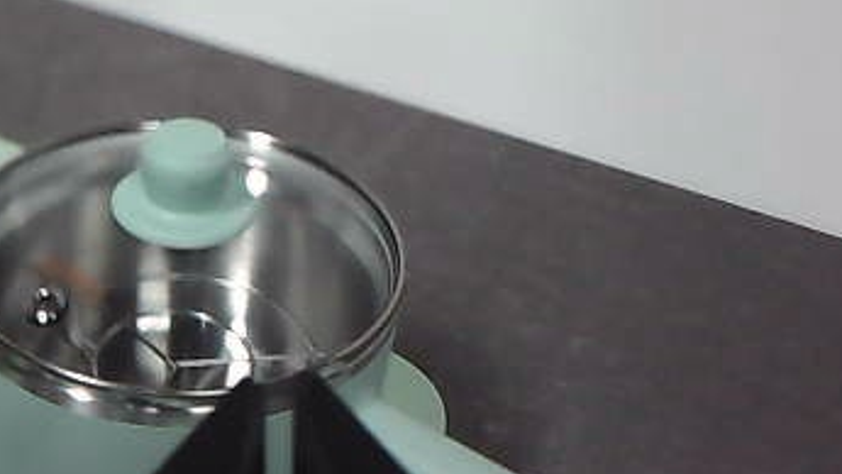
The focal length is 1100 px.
Input: how far till the fingertips are even with the lid knob at (186,179)
Answer in a sentence.
Output: It's 225 mm.
Input: Is the target, the lid knob at (186,179), left or right of where the fingers are? Tell me briefly.
Output: Left, that's it.
